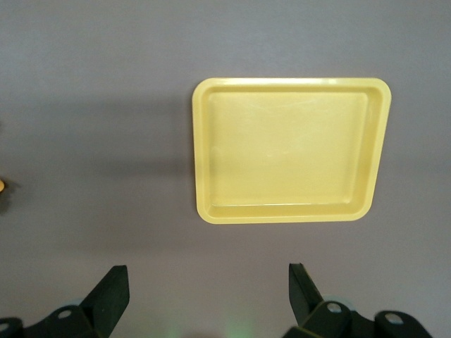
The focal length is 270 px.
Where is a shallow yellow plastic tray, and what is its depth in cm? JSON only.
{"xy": [204, 147], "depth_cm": 47.9}
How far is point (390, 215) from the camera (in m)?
0.558
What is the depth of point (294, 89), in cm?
46.4
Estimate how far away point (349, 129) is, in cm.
49.7
